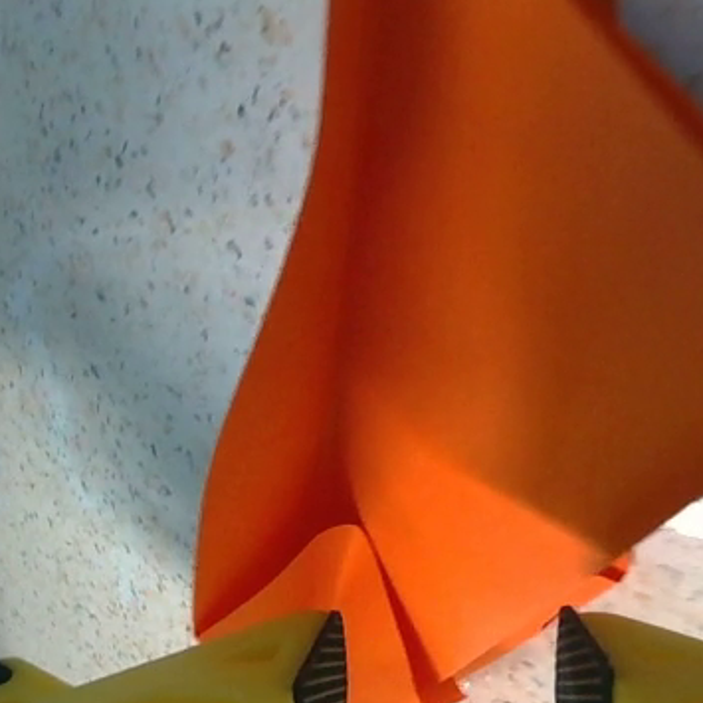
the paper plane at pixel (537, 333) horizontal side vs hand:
right
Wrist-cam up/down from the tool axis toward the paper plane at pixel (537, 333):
up
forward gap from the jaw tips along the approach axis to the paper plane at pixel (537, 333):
2.4 centimeters
